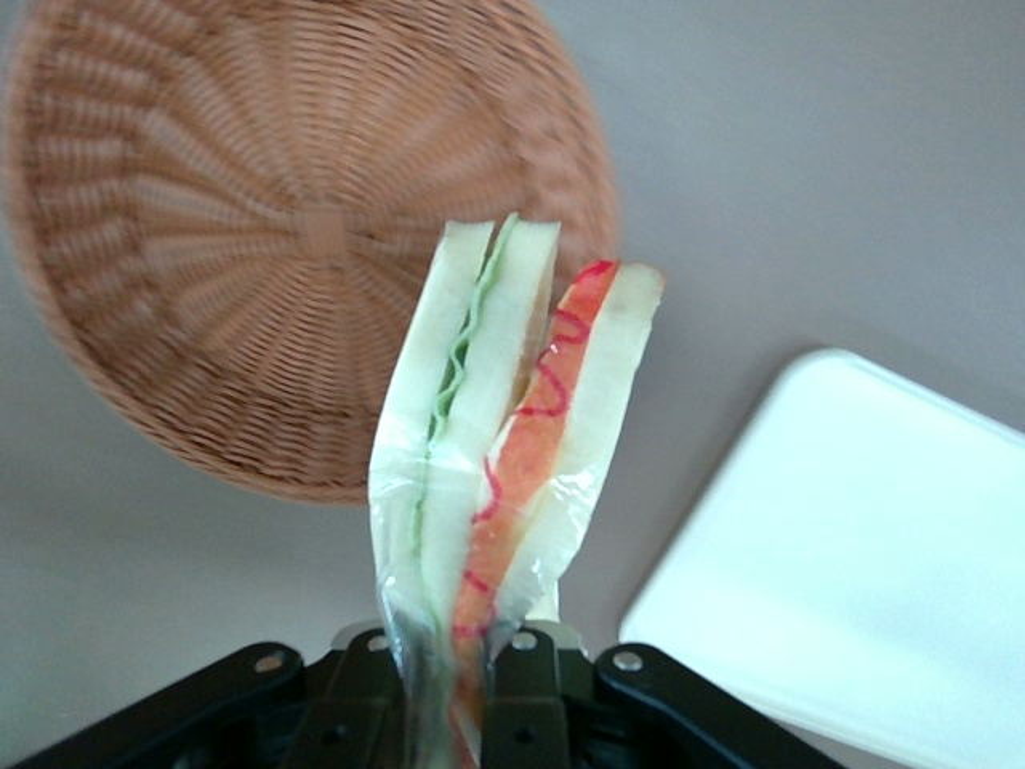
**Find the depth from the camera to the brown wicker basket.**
Around 33.5 centimeters.

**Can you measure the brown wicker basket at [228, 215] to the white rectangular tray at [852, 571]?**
46.0 centimeters

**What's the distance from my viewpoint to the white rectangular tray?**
I'd say 43.3 centimeters.

